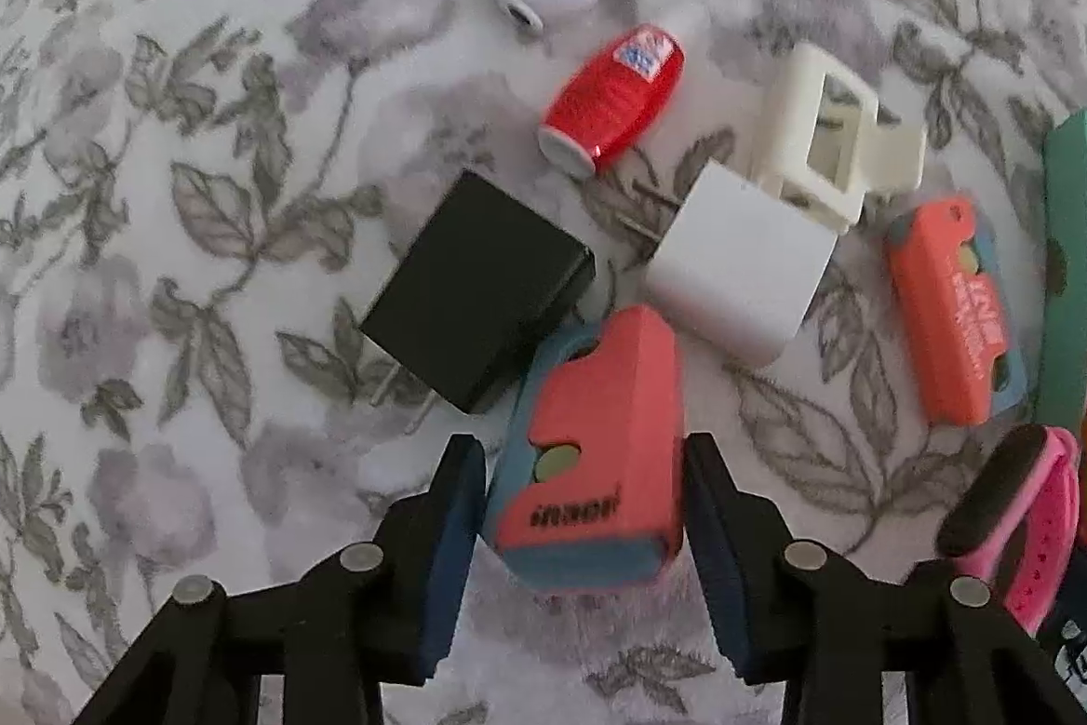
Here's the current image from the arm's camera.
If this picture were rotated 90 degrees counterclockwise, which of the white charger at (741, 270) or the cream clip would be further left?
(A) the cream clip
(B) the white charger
(A) the cream clip
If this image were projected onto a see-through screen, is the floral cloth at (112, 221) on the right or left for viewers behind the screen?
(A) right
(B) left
(A) right
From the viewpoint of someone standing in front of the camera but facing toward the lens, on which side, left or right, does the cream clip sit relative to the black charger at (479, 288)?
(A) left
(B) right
(A) left
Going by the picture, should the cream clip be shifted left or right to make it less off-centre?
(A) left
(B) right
(A) left
